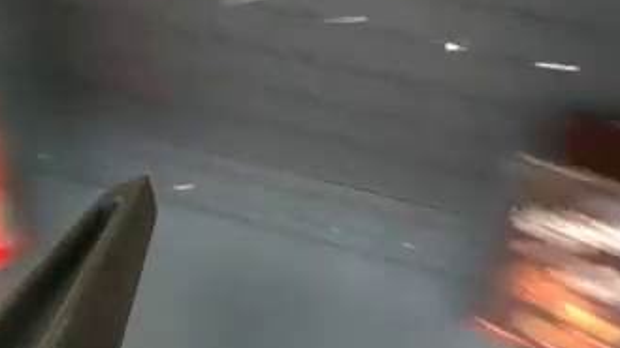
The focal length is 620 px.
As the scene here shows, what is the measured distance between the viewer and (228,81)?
0.393 metres

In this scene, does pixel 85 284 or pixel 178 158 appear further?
pixel 178 158

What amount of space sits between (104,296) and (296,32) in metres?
0.279

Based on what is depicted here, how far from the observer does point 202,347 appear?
1.273 ft

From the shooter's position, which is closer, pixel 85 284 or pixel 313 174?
pixel 85 284

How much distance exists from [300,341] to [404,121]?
0.509 feet

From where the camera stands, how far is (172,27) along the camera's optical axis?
374 mm

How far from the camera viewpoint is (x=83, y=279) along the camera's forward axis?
93mm

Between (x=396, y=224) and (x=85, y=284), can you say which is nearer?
(x=85, y=284)

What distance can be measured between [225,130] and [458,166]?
0.511 ft

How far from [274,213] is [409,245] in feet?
0.330

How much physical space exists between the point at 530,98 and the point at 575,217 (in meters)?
0.071

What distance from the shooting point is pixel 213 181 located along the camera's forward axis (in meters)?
0.450

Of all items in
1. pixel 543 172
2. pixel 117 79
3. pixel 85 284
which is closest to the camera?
pixel 85 284

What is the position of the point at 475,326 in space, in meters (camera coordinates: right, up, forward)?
(0.112, -0.103, 0.402)

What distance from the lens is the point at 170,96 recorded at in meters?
0.411

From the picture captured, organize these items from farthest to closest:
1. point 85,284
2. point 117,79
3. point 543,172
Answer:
point 117,79 > point 543,172 > point 85,284

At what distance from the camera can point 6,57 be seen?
415mm

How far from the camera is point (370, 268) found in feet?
1.433

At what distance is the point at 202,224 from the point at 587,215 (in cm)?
26.6

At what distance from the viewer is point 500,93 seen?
34.5 centimetres

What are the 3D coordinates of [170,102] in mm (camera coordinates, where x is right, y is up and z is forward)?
(-90, 46, 413)

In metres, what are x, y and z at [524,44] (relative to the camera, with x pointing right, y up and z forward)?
(0.113, 0.068, 0.322)
